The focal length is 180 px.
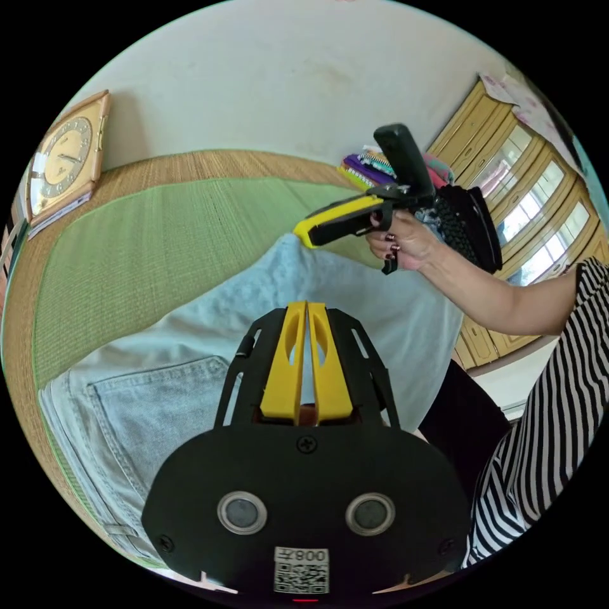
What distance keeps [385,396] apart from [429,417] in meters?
0.473

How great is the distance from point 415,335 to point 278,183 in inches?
22.92

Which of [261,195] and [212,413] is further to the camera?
[261,195]

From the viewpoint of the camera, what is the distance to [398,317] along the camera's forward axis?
0.353 m

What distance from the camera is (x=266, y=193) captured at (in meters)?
0.430

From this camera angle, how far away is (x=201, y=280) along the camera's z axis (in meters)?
0.253

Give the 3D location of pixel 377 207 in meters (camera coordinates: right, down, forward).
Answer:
(0.073, -0.109, 0.165)

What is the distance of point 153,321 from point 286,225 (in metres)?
0.334

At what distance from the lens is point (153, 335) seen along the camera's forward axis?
0.524ft

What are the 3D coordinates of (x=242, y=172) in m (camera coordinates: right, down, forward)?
(-0.217, -0.445, 0.453)

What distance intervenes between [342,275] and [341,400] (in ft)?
1.012

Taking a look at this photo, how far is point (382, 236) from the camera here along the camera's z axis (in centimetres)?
20.3

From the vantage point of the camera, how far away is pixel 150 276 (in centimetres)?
21.8

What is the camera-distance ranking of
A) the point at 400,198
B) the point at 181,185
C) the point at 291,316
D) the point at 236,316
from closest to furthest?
the point at 291,316
the point at 400,198
the point at 236,316
the point at 181,185

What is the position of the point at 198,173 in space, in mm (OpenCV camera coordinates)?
(-330, -406, 376)

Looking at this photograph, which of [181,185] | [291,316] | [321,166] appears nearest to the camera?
[291,316]

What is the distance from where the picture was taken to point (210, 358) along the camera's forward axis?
7.47 inches

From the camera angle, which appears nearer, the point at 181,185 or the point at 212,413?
the point at 212,413

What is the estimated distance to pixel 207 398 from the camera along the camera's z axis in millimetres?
170

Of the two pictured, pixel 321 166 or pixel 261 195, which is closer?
pixel 261 195

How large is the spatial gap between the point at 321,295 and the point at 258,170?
529 mm

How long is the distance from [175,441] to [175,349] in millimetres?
106

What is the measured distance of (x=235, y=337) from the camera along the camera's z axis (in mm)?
211
